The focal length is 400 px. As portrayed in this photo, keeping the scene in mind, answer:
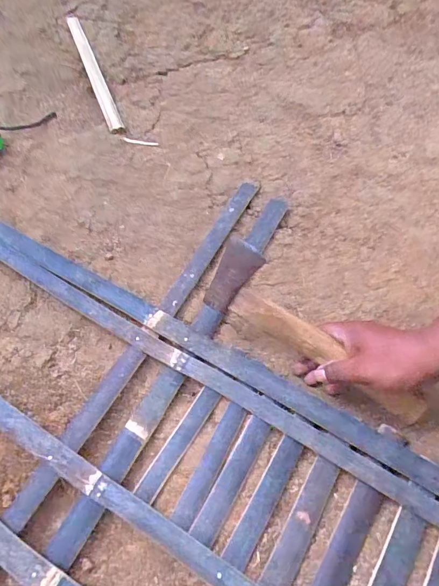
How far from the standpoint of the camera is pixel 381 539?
0.411m

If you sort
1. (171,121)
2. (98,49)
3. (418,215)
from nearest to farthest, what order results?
(418,215) < (171,121) < (98,49)

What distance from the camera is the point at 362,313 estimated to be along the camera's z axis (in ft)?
1.734

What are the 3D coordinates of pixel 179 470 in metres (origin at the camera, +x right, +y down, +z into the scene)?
(-0.044, 0.196, 0.445)

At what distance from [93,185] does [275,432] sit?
480 millimetres

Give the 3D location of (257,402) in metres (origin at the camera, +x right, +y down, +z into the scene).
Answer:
(0.043, 0.125, 0.460)

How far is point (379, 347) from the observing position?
41.5 centimetres

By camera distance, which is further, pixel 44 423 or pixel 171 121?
pixel 171 121

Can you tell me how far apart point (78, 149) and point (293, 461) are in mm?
602

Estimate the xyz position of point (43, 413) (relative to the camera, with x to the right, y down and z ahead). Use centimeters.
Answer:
(-21.7, 14.9, 49.6)

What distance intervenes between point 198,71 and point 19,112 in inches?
13.93

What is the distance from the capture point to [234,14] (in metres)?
0.908

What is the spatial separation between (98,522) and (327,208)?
513 mm

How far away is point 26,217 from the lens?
63.7 cm

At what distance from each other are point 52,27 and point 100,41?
0.446ft

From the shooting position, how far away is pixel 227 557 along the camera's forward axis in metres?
0.396

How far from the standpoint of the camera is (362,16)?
876 millimetres

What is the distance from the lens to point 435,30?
0.838 m

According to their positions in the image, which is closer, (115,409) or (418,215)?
(115,409)

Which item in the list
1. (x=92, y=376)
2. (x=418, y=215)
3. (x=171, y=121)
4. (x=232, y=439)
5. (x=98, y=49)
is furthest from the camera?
(x=98, y=49)

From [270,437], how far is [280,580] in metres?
0.131

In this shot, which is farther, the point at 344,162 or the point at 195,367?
the point at 344,162

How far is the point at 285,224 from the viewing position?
0.603 metres
